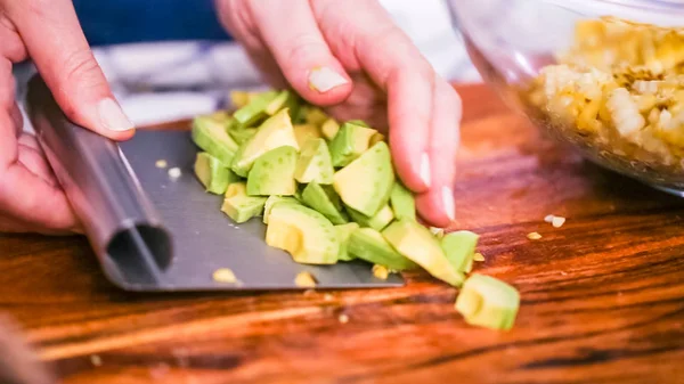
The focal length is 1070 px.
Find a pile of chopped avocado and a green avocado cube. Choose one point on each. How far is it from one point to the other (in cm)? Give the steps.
Pile of chopped avocado: at (333, 197), depth ≈ 39.7 cm
Green avocado cube: at (376, 250), depth ≈ 37.5 cm
Difference in the image plane ≈ 2.4 cm
Depth difference = 39.7 − 37.5 = 2.2 cm
Total distance = √(difference in the image plane² + depth difference²) = √(2.4² + 2.2²) = 3.3 cm
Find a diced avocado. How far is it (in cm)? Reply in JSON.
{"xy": [422, 250], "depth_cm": 37.2}
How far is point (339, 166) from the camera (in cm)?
40.7
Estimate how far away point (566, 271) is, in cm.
39.2
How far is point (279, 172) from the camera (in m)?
0.401
